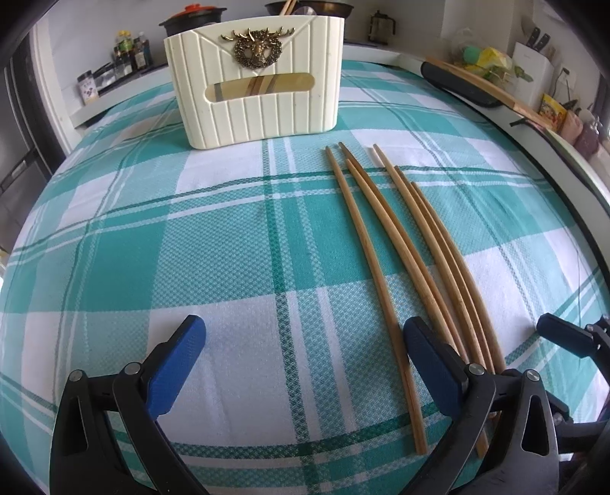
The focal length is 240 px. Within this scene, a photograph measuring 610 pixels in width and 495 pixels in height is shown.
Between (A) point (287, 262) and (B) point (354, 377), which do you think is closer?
(B) point (354, 377)

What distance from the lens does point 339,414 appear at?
0.283ft

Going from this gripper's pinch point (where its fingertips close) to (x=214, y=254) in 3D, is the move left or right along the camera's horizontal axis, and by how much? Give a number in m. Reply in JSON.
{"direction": "left", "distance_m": 0.053}

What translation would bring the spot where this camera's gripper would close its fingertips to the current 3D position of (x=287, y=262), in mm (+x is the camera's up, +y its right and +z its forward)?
(29, -9, 3)

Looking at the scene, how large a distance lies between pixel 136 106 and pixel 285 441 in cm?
62.8

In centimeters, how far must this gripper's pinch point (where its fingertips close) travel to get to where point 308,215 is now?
6.4

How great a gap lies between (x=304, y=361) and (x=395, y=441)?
0.06m

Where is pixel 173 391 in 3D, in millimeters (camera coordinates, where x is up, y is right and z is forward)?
(-54, -50, 69)

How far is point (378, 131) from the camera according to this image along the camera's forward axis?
0.751 ft

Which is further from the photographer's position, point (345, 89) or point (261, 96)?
point (345, 89)

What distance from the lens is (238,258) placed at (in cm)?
13.4

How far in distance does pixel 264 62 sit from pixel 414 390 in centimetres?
24.4

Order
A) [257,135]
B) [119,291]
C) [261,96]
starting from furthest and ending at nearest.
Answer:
[257,135] → [261,96] → [119,291]

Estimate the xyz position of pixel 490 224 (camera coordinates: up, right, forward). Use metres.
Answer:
(0.024, 0.160, 0.153)

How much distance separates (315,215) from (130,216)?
15.1 cm

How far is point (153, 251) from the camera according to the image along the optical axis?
13.7cm

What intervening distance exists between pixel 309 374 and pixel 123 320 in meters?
0.11

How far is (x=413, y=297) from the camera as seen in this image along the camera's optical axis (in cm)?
12.0

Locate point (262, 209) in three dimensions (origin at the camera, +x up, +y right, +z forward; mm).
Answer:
(29, -27, 156)

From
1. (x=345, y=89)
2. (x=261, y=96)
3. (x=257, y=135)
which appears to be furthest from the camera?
(x=345, y=89)

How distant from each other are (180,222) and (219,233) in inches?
1.40

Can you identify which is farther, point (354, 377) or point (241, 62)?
point (241, 62)

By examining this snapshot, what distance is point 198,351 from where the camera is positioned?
97 millimetres

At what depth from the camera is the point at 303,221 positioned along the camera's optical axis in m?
0.15

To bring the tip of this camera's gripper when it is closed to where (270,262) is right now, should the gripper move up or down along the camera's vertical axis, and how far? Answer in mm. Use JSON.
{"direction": "up", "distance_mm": 29}

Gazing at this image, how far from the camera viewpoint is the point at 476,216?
157 mm

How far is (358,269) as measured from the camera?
0.428ft
